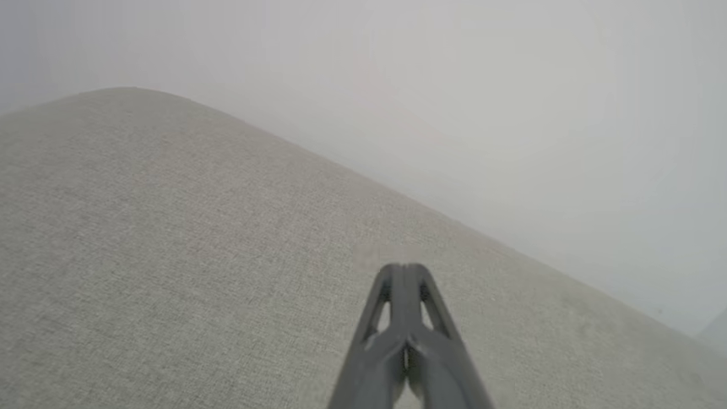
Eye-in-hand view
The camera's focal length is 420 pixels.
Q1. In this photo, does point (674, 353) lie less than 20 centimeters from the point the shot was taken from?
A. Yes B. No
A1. B

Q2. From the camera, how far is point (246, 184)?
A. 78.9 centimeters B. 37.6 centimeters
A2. B

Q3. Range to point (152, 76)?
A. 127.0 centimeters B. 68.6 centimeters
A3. B

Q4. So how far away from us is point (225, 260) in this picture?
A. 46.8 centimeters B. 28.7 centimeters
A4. B

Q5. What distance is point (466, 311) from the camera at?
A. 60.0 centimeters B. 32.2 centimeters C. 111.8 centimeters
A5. B

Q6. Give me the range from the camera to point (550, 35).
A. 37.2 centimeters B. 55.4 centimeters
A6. B

